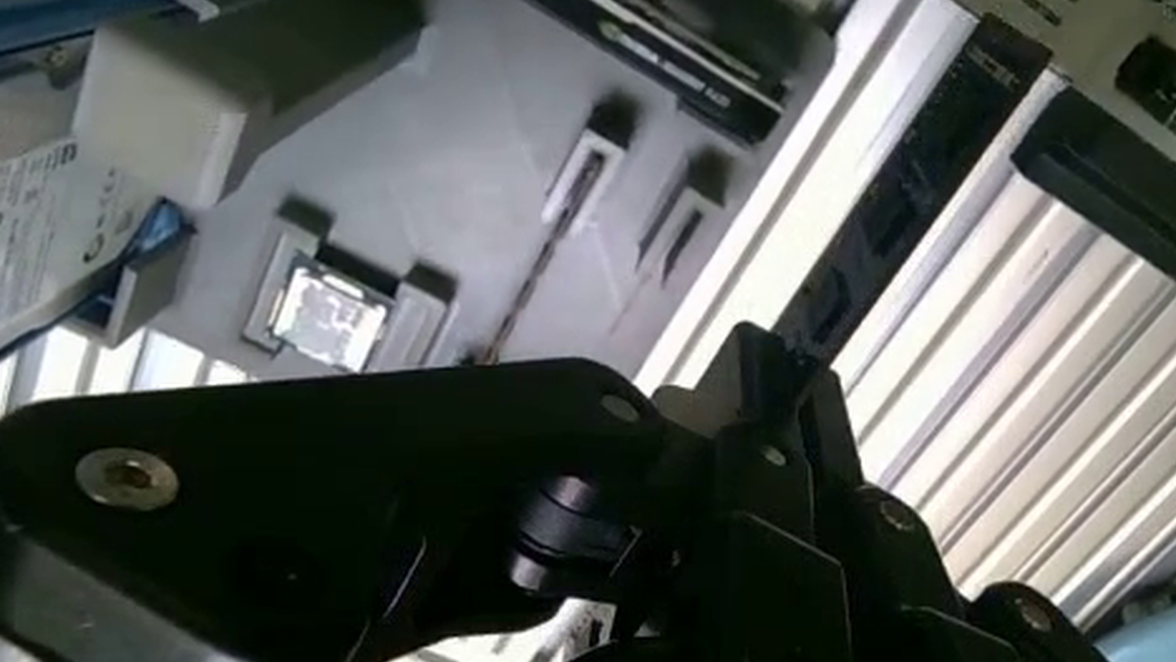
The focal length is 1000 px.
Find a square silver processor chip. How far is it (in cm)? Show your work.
Pixel: (328, 318)
Opposite edges: (282, 294), (377, 342)
Span in the image = sqrt((377 - 282)^2 + (342 - 294)^2) = 106 px
Real span: about 3.5 cm
Depth = focal length * real span / span in the image = 1000 * 3.5 / 106 = 33.0 cm
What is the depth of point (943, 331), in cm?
37.2
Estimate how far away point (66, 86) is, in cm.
24.4
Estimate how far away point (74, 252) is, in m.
0.291
